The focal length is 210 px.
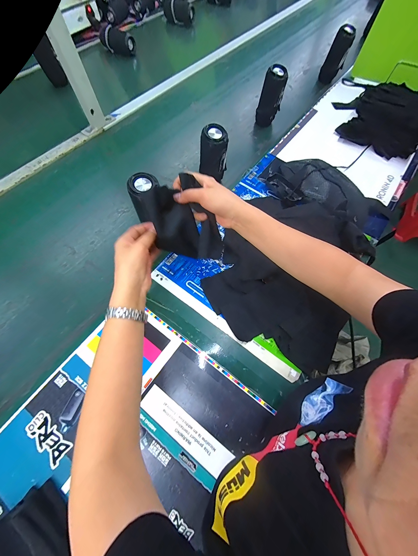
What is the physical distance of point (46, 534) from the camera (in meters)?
0.285

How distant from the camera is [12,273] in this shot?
19.02 inches

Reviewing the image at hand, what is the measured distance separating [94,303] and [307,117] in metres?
0.884

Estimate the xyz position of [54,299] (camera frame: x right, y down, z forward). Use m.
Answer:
(-0.342, 0.047, 0.466)

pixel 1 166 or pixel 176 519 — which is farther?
pixel 1 166

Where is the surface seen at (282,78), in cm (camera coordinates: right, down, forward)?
(20.8, -56.6, 59.5)

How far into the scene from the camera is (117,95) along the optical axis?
109.6cm

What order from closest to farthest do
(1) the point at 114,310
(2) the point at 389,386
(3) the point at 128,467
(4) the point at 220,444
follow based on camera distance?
1. (2) the point at 389,386
2. (3) the point at 128,467
3. (1) the point at 114,310
4. (4) the point at 220,444

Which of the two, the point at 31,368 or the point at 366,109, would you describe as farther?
the point at 366,109

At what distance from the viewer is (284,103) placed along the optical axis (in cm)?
74.5

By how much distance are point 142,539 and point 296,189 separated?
2.135 feet

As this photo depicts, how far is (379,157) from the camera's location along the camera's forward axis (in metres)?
0.654

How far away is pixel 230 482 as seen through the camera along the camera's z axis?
0.214 m

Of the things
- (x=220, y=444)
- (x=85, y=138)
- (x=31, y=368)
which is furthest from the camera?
(x=85, y=138)

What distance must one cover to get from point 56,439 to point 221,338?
32.5cm

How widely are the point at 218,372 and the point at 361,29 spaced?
5.383 feet

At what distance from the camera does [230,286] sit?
18.17 inches

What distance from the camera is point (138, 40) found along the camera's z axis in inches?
43.14

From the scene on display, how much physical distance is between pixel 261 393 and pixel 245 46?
1.295 m

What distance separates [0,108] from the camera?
0.755 m

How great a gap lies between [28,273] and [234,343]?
49.4 centimetres

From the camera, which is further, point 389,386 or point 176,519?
point 176,519

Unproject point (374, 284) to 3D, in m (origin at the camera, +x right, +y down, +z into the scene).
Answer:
(0.238, 0.009, 0.303)
